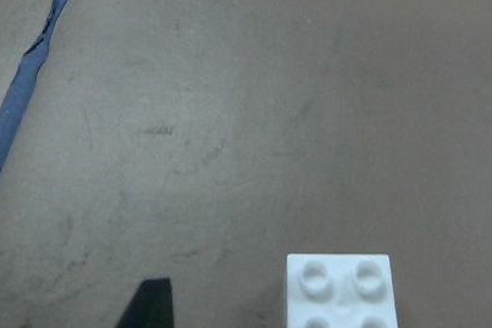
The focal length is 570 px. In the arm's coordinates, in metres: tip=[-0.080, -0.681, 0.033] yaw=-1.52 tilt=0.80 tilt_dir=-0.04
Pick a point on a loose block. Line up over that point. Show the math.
Loose block: pixel (344, 309)
Where the gripper would land: (339, 299)
Offset right in the picture: about 0.002 m
Offset up in the picture: about -0.002 m
Picture right, in the arm's axes = (cos(yaw), sin(yaw)) = (cos(-1.52), sin(-1.52)) = (0.051, -0.999)
Picture up, in the arm's axes = (-sin(yaw), cos(yaw)) = (0.999, 0.051)
Move = offset right * picture right + offset up * picture up = 0.002 * (0.051, -0.999) + (-0.002) * (0.999, 0.051) = (-0.002, -0.002) m
New position = tip + move = (-0.080, -0.681) + (-0.002, -0.002) = (-0.082, -0.683) m
Distance to move = sqrt((-0.002)^2 + (-0.002)^2) = 0.003 m
Lined up already (within 0.02 m)? 0.003 < 0.02, so yes
